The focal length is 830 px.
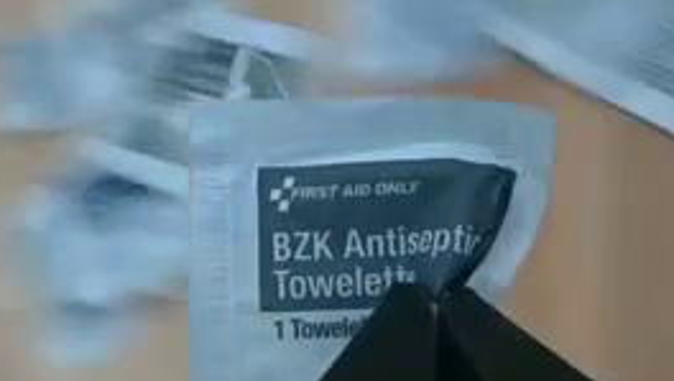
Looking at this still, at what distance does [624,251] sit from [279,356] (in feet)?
0.449

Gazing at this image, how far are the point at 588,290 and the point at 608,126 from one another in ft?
0.150

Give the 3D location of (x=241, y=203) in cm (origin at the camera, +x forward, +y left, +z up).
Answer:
(11.3, 1.3, -0.2)

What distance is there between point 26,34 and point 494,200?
0.840 ft

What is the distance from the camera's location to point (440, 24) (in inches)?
9.92

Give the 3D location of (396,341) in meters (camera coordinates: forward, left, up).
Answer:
(0.088, -0.006, -0.016)

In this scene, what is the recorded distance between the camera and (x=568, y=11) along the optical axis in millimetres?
239

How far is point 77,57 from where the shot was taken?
301 millimetres

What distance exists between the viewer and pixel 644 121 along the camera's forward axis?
225 millimetres

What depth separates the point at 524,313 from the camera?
0.225 metres

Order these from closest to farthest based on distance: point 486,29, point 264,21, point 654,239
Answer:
point 654,239
point 486,29
point 264,21

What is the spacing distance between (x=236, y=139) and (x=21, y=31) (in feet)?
0.773

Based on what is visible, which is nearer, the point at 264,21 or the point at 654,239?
the point at 654,239

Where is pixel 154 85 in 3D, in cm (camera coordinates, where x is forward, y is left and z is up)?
(27.0, 5.9, 3.4)

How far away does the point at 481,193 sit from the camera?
11.0 centimetres

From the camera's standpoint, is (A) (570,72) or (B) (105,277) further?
(B) (105,277)

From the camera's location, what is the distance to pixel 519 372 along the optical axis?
0.263 feet

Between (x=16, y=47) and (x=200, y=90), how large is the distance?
0.096 metres

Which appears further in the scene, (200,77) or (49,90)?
(49,90)

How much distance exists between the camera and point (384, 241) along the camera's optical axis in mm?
110

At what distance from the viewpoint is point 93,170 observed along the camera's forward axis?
276 mm

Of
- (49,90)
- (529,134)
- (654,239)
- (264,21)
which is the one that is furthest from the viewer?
(49,90)
